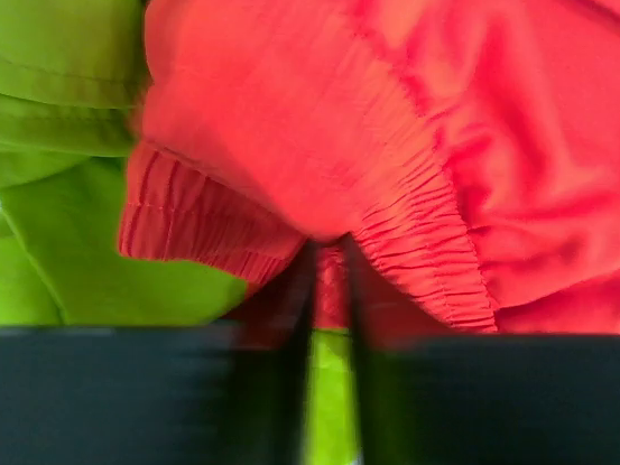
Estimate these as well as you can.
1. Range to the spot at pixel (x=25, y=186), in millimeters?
154 millimeters.
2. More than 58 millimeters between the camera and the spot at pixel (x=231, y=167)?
Yes.
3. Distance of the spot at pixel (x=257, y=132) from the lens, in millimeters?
127 millimeters.
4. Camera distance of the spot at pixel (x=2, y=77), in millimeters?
115 millimeters.
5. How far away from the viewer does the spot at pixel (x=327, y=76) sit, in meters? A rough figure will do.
0.13 meters.
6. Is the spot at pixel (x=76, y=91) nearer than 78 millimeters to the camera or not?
No.
